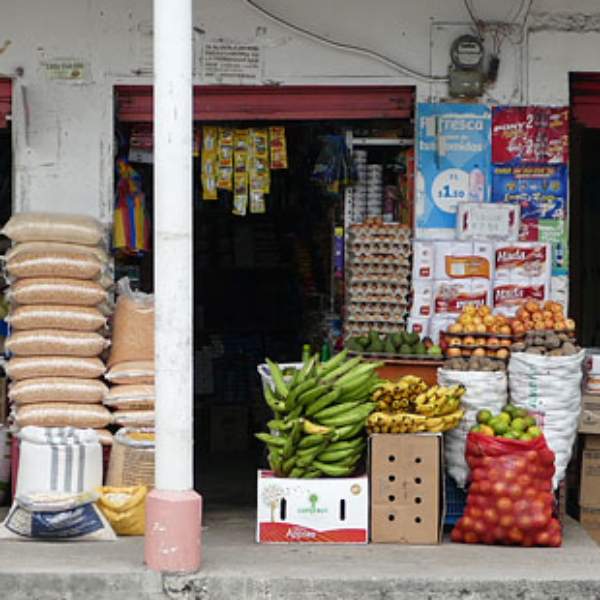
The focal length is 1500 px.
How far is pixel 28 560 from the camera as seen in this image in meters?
8.07

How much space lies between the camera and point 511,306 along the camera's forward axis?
10.4 metres

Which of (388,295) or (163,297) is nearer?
(163,297)

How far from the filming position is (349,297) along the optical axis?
409 inches

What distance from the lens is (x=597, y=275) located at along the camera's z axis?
548 inches

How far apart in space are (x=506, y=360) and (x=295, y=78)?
2.41 metres

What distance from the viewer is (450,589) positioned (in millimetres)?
7917

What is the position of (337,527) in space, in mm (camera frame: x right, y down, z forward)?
(222, 1343, 8849)

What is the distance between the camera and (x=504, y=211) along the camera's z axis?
408 inches

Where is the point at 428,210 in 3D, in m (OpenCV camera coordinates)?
(0.88, -0.61, 10.31)

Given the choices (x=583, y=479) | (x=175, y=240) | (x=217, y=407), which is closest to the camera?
(x=175, y=240)

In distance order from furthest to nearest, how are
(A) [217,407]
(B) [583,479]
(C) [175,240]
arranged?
(A) [217,407], (B) [583,479], (C) [175,240]

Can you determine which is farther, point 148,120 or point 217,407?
point 217,407

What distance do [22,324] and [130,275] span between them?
146 cm

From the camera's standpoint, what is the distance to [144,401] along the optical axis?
927 centimetres

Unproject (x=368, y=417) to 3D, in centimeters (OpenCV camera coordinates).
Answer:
(40, 69, 885)

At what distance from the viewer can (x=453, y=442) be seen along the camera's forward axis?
922 cm

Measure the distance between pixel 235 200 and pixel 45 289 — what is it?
1.64 m

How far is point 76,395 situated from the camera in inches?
366

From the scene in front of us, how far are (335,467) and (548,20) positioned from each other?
3.58 meters

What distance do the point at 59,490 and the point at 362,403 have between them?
1.89 m

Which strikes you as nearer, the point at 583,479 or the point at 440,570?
the point at 440,570

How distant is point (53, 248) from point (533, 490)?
3.30 meters
